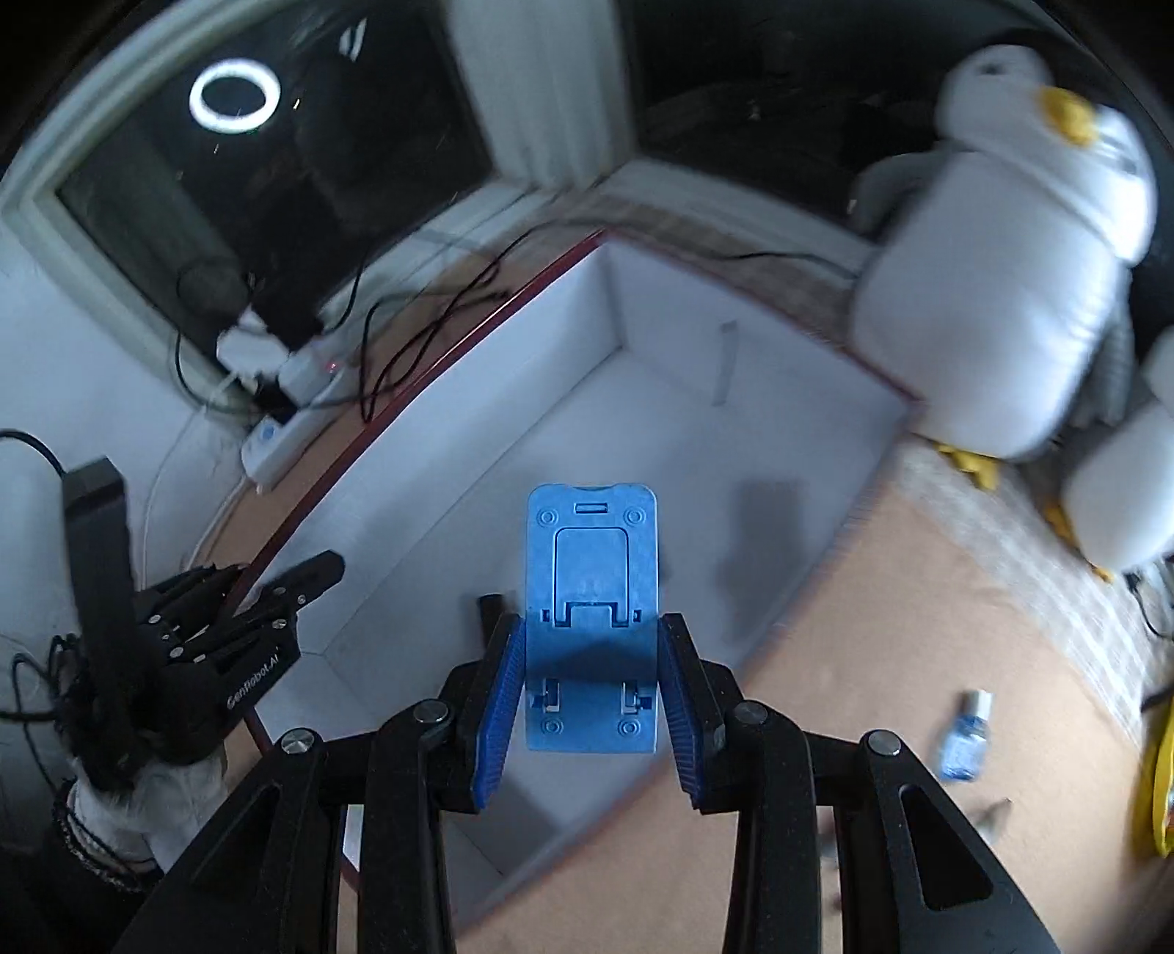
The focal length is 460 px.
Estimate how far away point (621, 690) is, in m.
0.115
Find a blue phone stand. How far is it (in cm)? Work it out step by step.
Location: (591, 588)
Edge pixels: (525, 618), (657, 618)
Span in pixels = 657 - 525 = 132 px
True span ≈ 3.5 cm
Depth = focal length · true span / span in pixels = 460 · 3.5 / 132 = 12.2 cm
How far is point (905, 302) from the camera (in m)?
0.199
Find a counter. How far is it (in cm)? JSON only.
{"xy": [918, 646], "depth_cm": 20.9}
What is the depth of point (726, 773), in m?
0.067
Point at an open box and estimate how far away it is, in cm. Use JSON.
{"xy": [412, 470], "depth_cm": 22.9}
